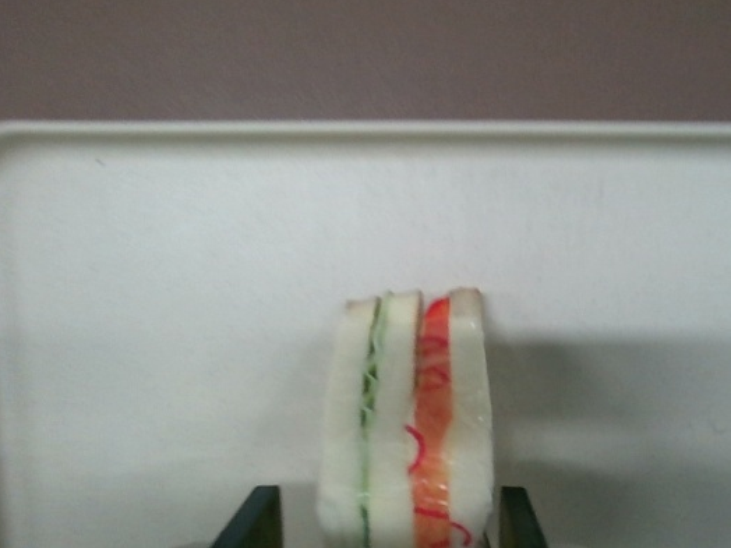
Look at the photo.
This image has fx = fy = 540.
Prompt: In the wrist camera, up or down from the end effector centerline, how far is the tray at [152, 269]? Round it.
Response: up 7 centimeters

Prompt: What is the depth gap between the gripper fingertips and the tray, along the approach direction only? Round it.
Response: around 5 centimeters

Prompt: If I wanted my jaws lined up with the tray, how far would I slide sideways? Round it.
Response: left 9 centimeters

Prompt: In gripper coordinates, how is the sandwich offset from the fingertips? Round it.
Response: right 0 centimeters, up 2 centimeters and back 2 centimeters

